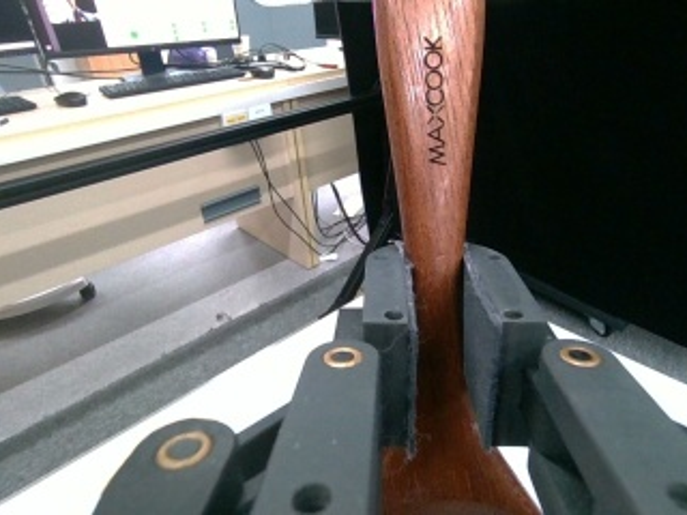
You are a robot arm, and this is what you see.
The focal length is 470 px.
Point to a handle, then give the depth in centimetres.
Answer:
(434, 162), 8.9 centimeters
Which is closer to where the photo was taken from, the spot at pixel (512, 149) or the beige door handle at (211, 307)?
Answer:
not visible
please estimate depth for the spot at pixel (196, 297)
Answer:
175.4 centimeters
